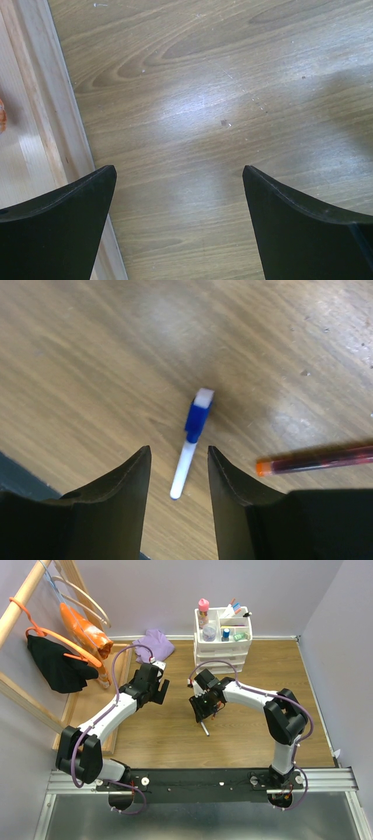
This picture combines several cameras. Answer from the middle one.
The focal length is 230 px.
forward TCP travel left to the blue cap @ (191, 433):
13 mm.
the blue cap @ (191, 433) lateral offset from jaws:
8 mm to the right.
